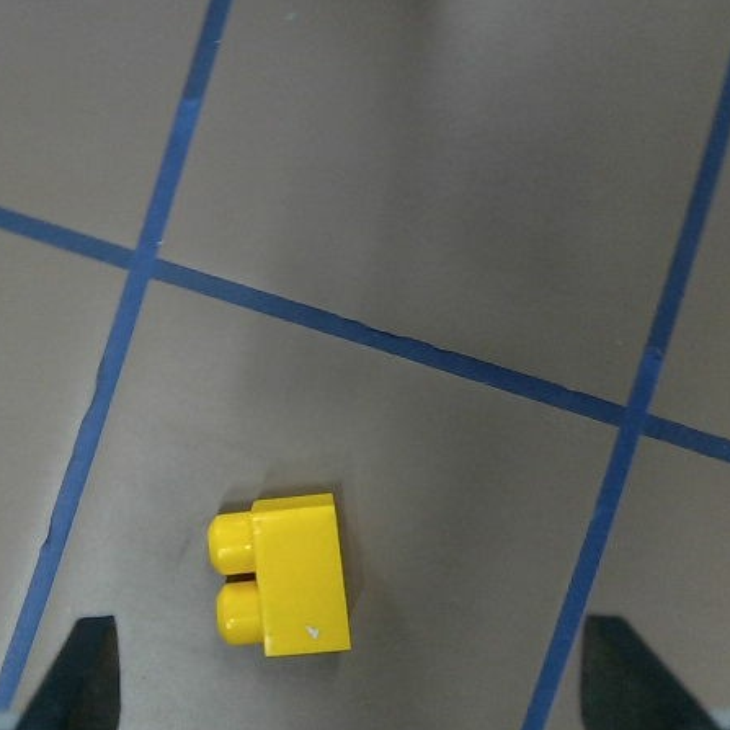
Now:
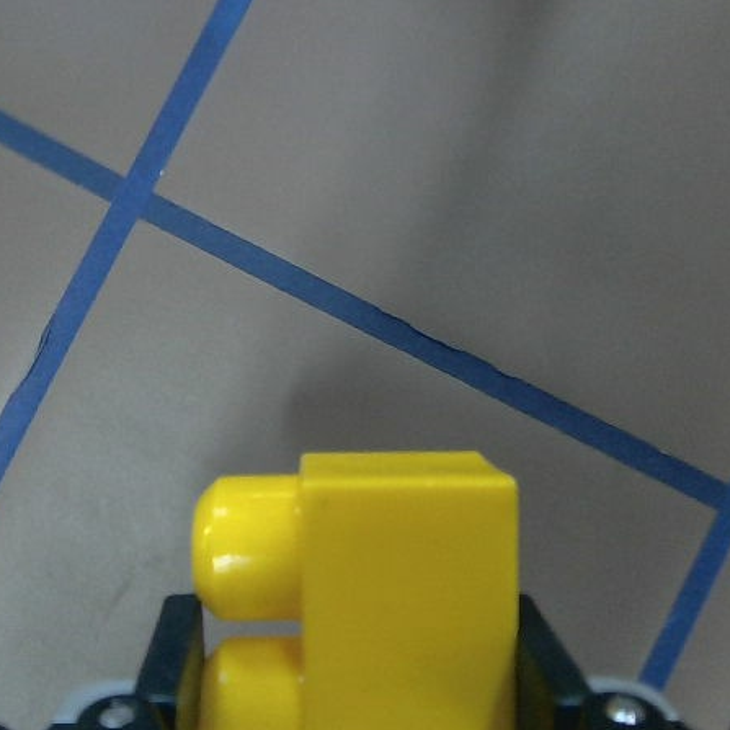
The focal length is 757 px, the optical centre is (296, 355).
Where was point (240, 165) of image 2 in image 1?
[219, 225]
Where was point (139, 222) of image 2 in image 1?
[151, 281]
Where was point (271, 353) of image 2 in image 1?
[264, 360]
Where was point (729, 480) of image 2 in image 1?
[624, 403]
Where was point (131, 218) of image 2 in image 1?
[145, 279]
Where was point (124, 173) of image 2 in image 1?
[134, 248]
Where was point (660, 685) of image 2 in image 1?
[591, 562]
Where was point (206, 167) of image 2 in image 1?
[194, 231]
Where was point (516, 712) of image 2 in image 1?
on the gripper
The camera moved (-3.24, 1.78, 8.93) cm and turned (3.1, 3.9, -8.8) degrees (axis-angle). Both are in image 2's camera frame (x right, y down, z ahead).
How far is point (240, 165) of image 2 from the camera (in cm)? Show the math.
In image 1: (219, 225)
Lens distortion: small
Without the rotation = (219, 225) rotated by (-3.1, -3.9, 8.8) degrees = (185, 252)
Disparity in y = 252 − 165 = 87 px
Pixels from centre = 252 − 355 = -103 px
Depth = (focal length × move down − pixels from centre × move ahead) / disparity = (757 × 1.78 − (-103) × 8.93) / 87 = (1347.46 − (-919.79)) / 87 = 2267.25 / 87 = 26.1 cm
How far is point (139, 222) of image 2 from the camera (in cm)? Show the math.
In image 1: (151, 281)
Lens distortion: small
Without the rotation = (151, 281) rotated by (-3.1, -3.9, 8.8) degrees = (108, 296)
Disparity in y = 296 − 222 = 74 px
Pixels from centre = 296 − 355 = -59 px
Depth = (focal length × move down − pixels from centre × move ahead) / disparity = (757 × 1.78 − (-59) × 8.93) / 74 = (1347.46 − (-526.87)) / 74 = 1874.33 / 74 = 25.3 cm
